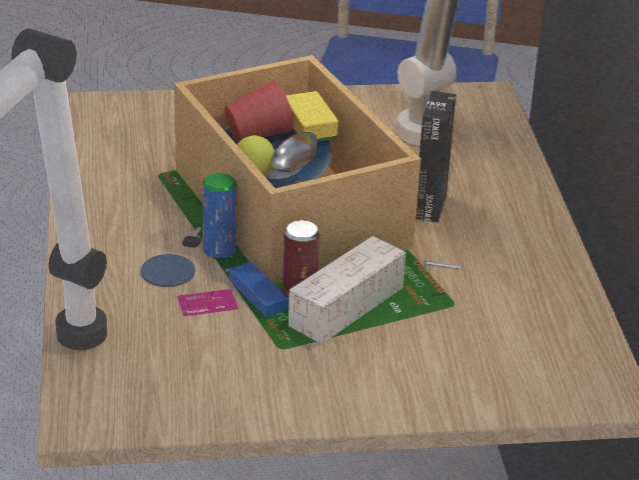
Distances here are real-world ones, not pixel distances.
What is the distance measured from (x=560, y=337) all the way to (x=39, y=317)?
1.792 meters

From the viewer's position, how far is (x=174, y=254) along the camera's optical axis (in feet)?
8.387

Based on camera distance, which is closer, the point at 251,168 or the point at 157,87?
the point at 251,168

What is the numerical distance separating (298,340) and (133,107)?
2.488ft

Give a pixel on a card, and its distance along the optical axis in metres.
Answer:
(207, 302), 2.458 metres

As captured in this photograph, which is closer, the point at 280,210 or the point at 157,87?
the point at 280,210

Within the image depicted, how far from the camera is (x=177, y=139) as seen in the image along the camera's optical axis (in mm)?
2733

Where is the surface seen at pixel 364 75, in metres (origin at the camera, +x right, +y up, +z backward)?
(0.113, 0.410, -3.986)

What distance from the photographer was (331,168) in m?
2.787

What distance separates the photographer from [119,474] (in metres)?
3.422

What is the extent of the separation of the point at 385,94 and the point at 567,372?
2.830 ft

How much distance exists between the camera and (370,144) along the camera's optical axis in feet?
8.615

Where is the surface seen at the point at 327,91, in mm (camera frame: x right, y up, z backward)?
(15, 253, -2729)

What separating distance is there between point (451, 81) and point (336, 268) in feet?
1.858

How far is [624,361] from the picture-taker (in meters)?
2.374

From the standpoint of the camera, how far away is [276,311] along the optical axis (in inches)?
95.89

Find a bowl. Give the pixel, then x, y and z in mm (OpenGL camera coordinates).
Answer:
(295,152), at (-40, 143, -2608)

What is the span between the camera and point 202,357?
7.697 feet

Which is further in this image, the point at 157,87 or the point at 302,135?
the point at 157,87
